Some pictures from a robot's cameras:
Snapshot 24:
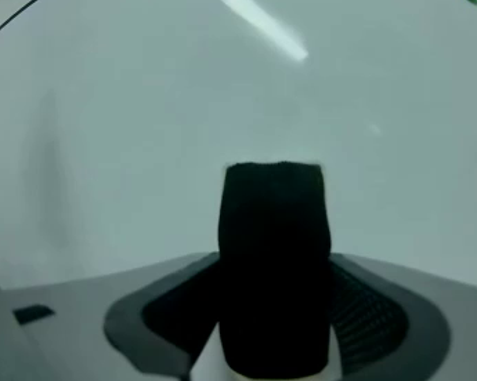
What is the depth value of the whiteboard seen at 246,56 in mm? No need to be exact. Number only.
133
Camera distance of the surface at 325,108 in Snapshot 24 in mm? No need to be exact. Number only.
120
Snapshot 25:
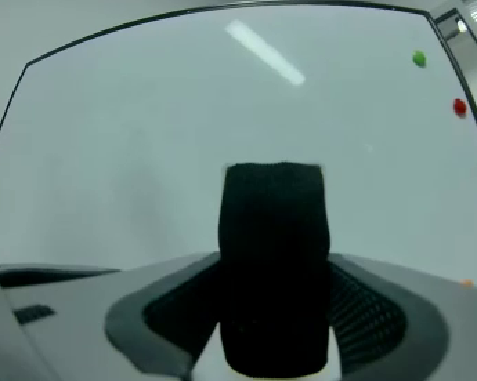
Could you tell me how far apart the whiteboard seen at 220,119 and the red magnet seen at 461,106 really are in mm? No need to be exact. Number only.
407
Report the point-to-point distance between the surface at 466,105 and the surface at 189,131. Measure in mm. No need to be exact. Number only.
470
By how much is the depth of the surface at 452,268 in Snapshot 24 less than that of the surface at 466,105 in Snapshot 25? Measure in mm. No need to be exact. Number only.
104
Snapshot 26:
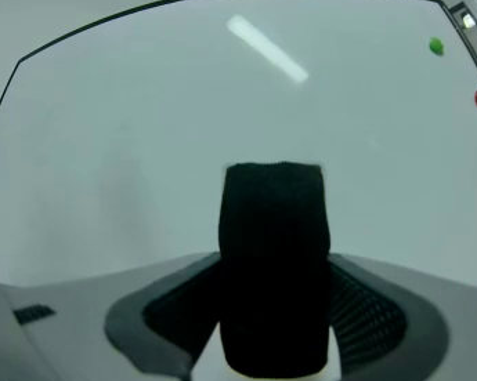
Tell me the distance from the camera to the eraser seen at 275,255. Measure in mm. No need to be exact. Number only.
95
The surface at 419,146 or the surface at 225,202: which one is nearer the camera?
surface at 225,202
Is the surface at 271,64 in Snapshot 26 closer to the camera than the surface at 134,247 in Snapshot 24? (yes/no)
no
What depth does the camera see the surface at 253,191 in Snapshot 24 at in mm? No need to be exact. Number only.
99
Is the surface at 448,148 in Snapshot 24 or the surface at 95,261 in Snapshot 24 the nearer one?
surface at 448,148 in Snapshot 24
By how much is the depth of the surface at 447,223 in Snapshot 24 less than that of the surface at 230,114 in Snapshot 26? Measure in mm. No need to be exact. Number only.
142
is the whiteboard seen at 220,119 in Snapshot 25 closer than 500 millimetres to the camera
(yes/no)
yes
